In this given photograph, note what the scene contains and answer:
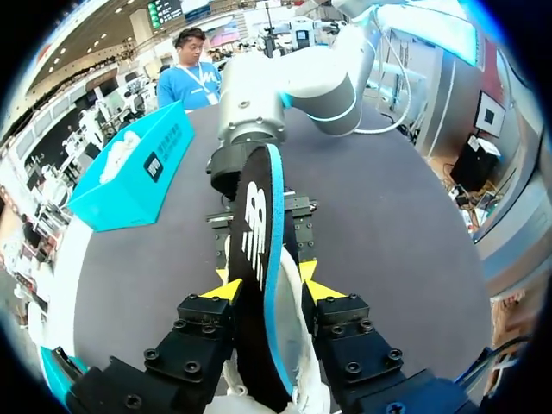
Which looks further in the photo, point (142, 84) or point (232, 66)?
point (142, 84)

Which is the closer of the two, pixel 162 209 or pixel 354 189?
pixel 354 189

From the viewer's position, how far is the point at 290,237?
0.193 metres

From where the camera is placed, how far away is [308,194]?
31.6cm

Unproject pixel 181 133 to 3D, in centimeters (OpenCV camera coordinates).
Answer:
(-27.4, -23.2, 45.6)

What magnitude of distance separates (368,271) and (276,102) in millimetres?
262

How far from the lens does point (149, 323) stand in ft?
0.674

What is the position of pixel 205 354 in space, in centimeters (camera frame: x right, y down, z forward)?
(-2.7, 5.6, 5.2)

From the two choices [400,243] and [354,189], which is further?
[354,189]

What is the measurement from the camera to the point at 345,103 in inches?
8.92

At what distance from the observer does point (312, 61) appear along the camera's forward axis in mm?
187

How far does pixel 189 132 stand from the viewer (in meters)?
0.504

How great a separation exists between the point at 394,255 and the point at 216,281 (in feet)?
0.877

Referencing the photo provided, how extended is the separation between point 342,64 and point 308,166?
21.5 centimetres

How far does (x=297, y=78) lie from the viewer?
0.199 m

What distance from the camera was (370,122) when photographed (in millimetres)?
448

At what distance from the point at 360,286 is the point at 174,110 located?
0.598m

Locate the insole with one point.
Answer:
(254, 234)
